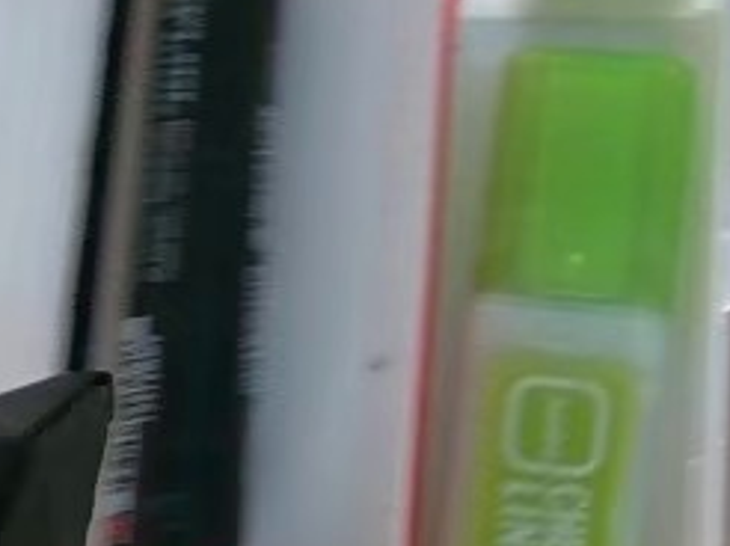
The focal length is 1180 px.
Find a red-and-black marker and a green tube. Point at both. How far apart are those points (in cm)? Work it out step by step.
Red-and-black marker: at (194, 215), depth ~ 15.6 cm
Green tube: at (553, 458), depth ~ 14.3 cm
Gap in the image plane ~ 5.6 cm
Depth gap = 15.6 - 14.3 = 1.3 cm
Total distance = sqrt(gap in the image plane**2 + depth gap**2) = sqrt(5.6**2 + 1.3**2) = 5.7 cm
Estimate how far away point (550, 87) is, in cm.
15.3
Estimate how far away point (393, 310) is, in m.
0.163
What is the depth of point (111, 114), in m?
0.164
